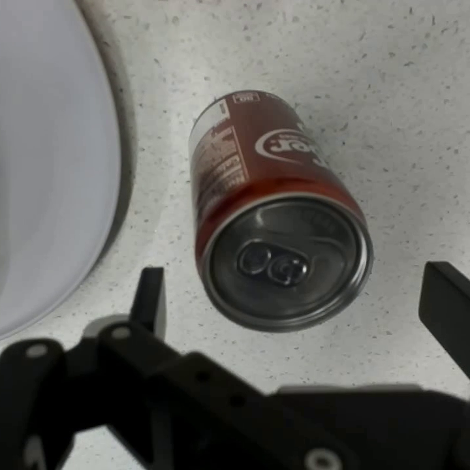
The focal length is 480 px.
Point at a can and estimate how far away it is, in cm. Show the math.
Position in the image: (274, 215)
Edge pixels: (195, 261), (331, 170)
Size in the image = √((331 − 195)² + (261 − 170)²) = 164 px
Physical size ≈ 5.2 cm
Depth = focal length × physical size / size in the image = 480 × 5.2 / 164 = 15.2 cm
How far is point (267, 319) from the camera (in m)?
0.160
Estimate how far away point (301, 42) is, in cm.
21.3
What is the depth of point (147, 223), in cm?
25.9
